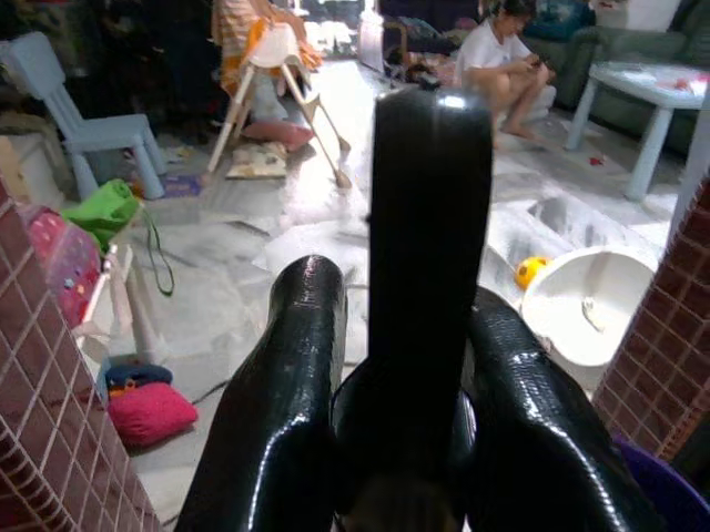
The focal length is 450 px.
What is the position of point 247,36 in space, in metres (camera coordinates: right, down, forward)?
(-0.421, -0.872, 1.707)

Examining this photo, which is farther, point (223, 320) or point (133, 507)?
point (223, 320)

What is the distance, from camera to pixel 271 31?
1.70 meters

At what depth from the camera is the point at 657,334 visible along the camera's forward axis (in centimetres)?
76.6

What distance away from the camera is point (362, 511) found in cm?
6.7

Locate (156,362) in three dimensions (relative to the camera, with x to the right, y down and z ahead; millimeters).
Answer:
(-488, 236, 1088)

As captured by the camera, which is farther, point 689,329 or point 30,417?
point 689,329

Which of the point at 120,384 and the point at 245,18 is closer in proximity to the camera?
the point at 120,384

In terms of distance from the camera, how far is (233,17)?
5.526ft

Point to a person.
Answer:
(505,54)

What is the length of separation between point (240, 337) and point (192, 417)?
26.9 centimetres

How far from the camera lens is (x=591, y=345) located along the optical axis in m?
1.11

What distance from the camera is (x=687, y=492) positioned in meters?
0.60

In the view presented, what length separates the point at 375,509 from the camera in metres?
0.07

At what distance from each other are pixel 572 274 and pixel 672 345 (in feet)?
1.61

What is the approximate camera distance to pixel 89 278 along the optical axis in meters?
0.74

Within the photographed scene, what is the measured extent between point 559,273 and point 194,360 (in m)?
0.97

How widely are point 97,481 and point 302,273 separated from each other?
57.2 cm
